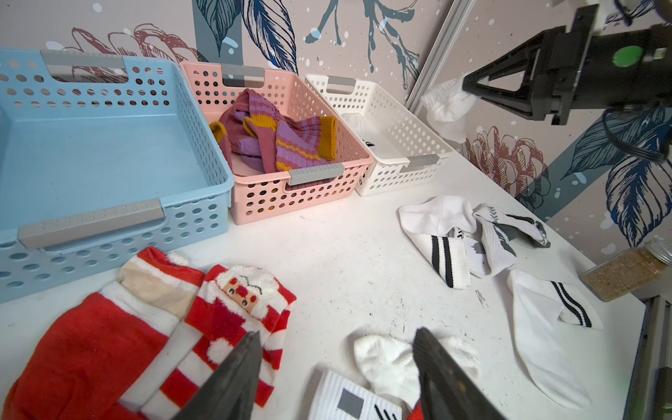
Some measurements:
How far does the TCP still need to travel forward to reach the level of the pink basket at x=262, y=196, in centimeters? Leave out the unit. 19.7
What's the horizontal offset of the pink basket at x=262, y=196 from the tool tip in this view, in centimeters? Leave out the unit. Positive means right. -8.7
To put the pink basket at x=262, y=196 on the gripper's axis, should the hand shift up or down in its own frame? down
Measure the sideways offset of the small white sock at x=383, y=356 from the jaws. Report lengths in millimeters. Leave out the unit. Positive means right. +47
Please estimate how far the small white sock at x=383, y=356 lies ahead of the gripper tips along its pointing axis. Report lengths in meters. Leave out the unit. 0.079
